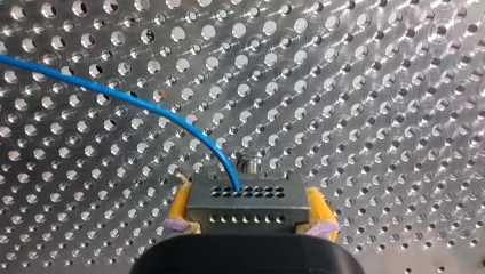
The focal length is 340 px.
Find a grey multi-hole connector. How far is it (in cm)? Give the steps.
Pixel: (263, 209)
Edge pixels: (187, 206), (308, 206)
Span in the image = 308 - 187 = 121 px
Physical span: about 4.4 cm
Depth = focal length * physical span / span in the image = 340 * 4.4 / 121 = 12.4 cm
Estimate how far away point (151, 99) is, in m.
0.247
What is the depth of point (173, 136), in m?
0.259
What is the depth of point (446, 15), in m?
0.220
